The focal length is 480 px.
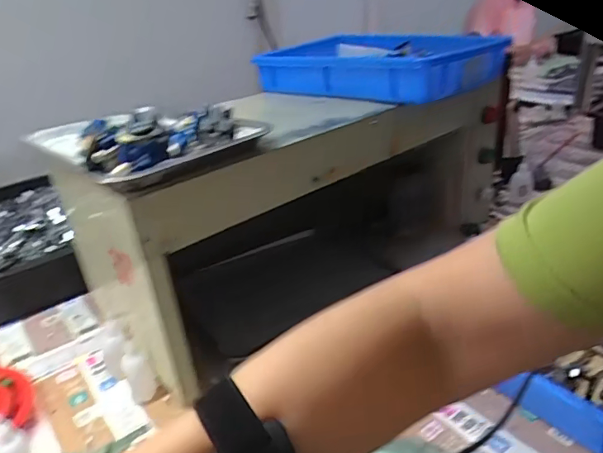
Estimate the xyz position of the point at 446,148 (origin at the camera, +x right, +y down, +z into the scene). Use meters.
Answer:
(0.238, -0.128, 0.793)

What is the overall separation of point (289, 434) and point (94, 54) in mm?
1138

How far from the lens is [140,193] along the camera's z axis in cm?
46.1

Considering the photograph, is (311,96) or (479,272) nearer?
(479,272)

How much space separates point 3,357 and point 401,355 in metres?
0.668

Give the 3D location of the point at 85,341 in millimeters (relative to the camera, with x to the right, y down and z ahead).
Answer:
(-316, 169, 708)

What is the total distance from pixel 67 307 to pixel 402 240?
572 millimetres

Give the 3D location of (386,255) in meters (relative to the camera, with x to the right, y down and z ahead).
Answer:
(0.146, 0.051, 0.834)

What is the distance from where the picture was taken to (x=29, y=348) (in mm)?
706

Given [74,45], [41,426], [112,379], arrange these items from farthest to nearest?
1. [74,45]
2. [112,379]
3. [41,426]

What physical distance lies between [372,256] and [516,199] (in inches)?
14.23

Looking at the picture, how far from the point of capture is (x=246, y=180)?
53.3 cm

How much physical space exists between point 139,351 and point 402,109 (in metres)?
0.457

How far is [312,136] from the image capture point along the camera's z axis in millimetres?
581

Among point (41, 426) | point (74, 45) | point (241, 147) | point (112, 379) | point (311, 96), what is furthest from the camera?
point (74, 45)

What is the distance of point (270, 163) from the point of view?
1.796 feet

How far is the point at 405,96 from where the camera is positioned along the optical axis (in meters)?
0.638

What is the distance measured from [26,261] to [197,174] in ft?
1.421

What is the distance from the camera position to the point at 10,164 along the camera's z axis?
1432 mm

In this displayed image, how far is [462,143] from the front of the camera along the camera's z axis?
2.658ft

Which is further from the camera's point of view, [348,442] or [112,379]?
[112,379]

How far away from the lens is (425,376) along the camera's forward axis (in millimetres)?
237

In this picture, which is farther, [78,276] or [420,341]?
[78,276]
